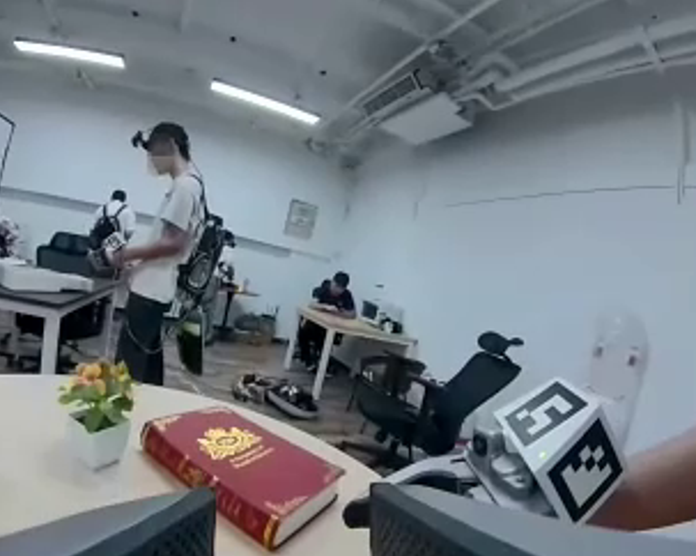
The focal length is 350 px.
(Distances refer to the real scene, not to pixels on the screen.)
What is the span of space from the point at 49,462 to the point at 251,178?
4895 mm

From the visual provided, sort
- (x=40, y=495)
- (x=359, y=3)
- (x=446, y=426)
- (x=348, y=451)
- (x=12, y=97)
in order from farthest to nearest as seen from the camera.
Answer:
(x=12, y=97) > (x=359, y=3) > (x=348, y=451) > (x=446, y=426) > (x=40, y=495)

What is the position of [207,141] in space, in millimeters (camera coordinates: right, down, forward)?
(-1908, -1971, 4491)

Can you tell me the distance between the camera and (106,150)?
12.771 ft

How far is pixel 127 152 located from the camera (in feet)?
13.186

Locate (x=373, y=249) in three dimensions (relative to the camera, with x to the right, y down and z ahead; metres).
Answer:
(0.330, -0.374, 4.540)

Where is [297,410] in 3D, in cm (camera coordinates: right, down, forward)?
(-37.3, 102.0, 252.4)

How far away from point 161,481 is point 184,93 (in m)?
4.840

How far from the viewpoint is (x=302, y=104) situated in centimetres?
419.1

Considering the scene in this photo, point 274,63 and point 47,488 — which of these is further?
point 274,63

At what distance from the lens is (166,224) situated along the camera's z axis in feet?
4.822

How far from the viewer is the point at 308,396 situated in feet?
8.925

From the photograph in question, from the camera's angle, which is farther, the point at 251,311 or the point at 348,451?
the point at 251,311

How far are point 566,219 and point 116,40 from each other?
455.8 centimetres

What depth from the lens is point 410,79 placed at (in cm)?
289.3

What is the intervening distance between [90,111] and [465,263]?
5.011m

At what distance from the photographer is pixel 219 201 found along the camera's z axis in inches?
182.48

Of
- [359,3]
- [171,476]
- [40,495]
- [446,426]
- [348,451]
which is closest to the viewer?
[40,495]

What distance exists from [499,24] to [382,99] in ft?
4.161

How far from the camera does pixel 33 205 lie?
11.508 ft

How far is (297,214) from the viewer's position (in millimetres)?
5156

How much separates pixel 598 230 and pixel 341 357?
10.541 ft
